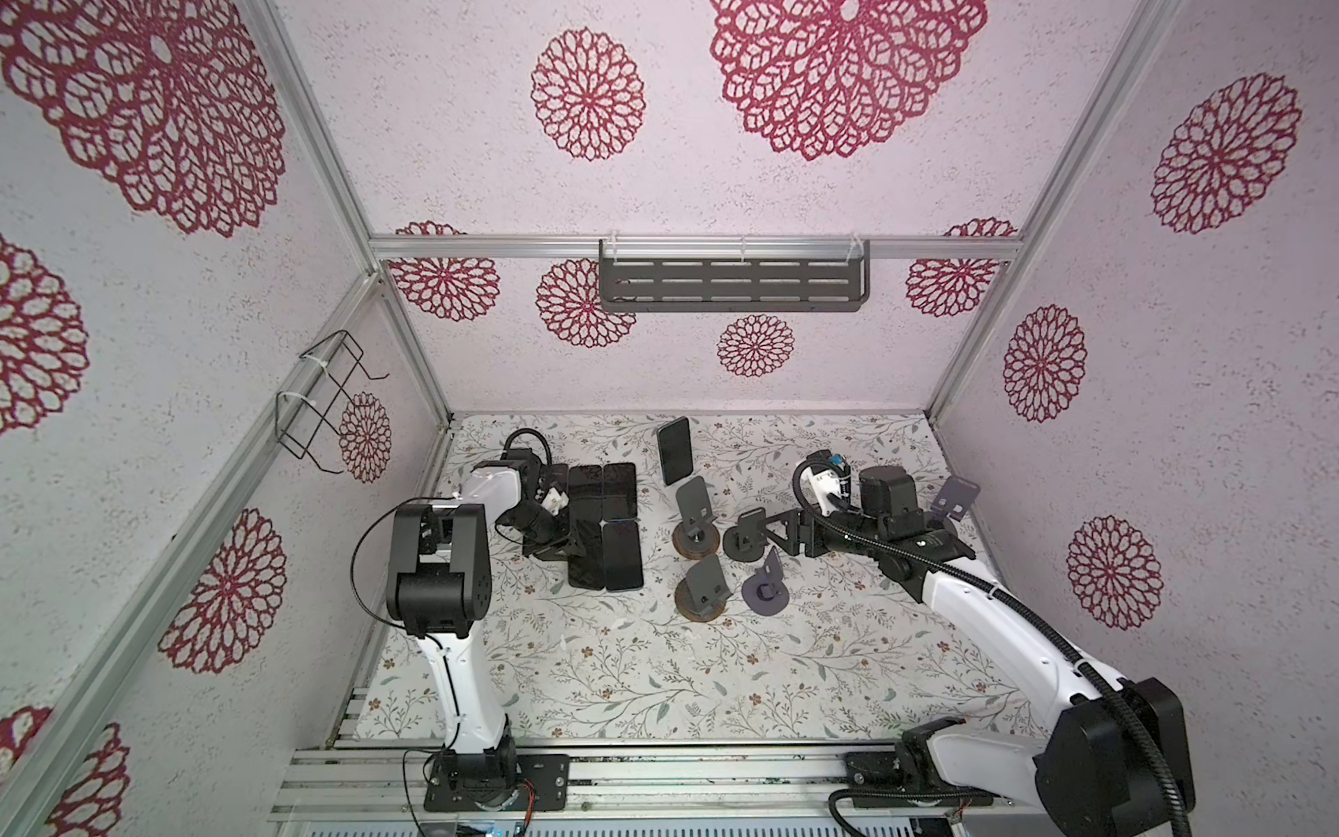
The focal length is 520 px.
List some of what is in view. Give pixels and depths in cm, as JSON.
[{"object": "blue case phone", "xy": [618, 487], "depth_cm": 110.1}, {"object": "rear black phone", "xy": [674, 441], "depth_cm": 100.5}, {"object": "grey stand", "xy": [746, 542], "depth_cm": 96.3}, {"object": "grey round stand", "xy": [952, 499], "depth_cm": 98.2}, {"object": "aluminium base rail", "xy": [319, 782], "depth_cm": 76.7}, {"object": "wooden round stand", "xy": [702, 594], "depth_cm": 87.5}]
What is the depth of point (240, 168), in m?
0.680
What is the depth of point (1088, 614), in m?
0.839
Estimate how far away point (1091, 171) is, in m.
0.828
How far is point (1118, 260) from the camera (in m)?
0.778
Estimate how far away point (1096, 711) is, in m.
0.412
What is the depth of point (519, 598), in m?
0.945
